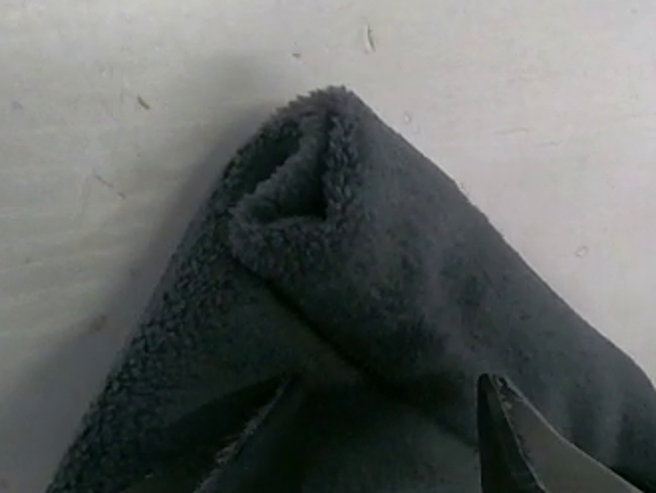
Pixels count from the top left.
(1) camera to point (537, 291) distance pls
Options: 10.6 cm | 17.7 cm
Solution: 17.7 cm
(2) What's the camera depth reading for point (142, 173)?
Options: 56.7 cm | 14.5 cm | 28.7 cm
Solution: 14.5 cm
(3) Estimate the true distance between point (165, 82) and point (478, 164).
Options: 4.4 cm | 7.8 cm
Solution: 7.8 cm
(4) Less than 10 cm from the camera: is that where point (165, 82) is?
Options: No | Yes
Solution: No
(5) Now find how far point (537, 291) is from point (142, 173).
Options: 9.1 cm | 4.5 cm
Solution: 9.1 cm
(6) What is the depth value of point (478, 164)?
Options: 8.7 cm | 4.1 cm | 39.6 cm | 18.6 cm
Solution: 18.6 cm
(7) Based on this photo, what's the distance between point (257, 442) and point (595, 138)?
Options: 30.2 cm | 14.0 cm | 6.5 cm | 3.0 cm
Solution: 14.0 cm
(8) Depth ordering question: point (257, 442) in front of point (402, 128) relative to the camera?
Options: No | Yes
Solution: Yes
